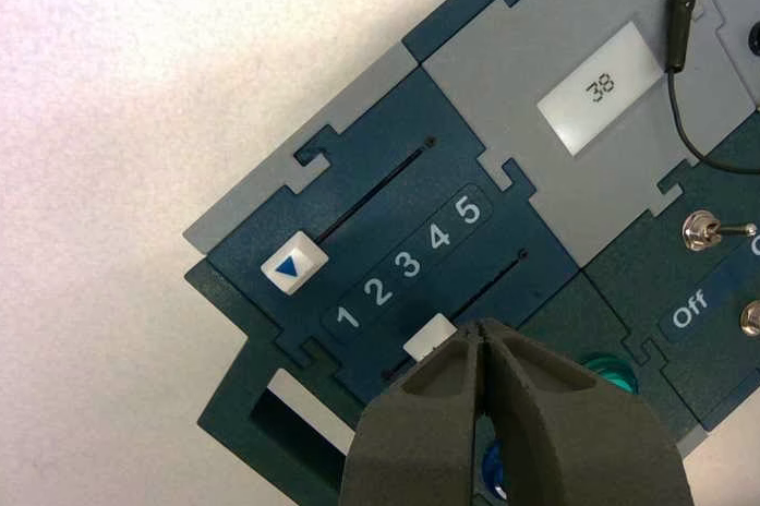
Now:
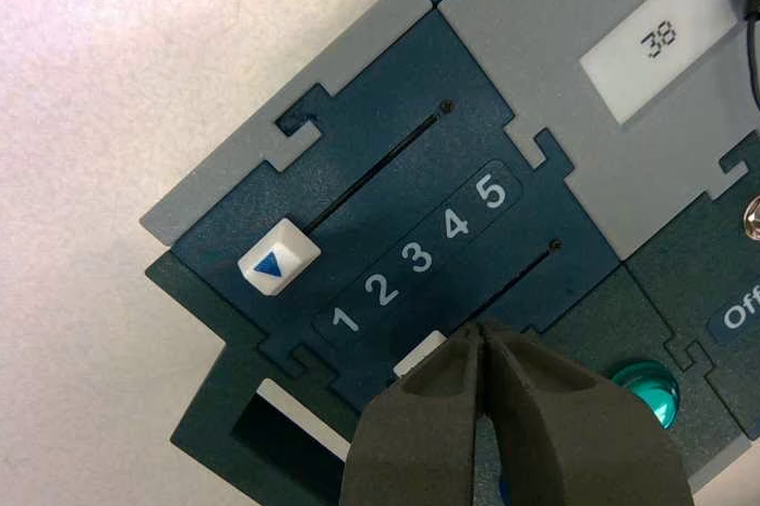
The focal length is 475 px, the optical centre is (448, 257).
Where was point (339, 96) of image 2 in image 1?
[345, 134]
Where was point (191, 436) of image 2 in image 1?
[215, 419]
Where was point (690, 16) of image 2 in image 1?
[625, 70]
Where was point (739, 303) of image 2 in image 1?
[685, 305]
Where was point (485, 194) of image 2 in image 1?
[463, 212]
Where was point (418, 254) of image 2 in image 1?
[408, 262]
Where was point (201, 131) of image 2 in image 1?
[223, 166]
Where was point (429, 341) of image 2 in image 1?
[419, 336]
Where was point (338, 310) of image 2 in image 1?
[342, 309]
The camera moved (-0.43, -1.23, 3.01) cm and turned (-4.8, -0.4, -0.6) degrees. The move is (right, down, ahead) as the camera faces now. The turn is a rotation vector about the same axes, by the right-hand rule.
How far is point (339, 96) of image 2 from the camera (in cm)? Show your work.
Match in image 1: (345, 134)
Lens distortion: small
Without the rotation = (345, 134) rotated by (4.8, 0.4, 0.6) degrees = (347, 90)
Shift in x = 347 - 339 = 8 px, too small to triangulate
Estimated depth: about 12.8 cm
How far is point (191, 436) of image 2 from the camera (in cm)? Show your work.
Match in image 1: (215, 419)
Lens distortion: small
Without the rotation = (215, 419) rotated by (4.8, 0.4, 0.6) degrees = (223, 373)
Shift in y = 373 - 436 = -63 px
Pixels from centre = 373 - 257 = 116 px
Depth = (focal length * move down - pixels from centre * move ahead) / shift = (475 * (-1.23) - 116 * 3.01) / (-63) = (-584.25 - 349.16) / (-63) = -933.41 / (-63) = 14.8 cm
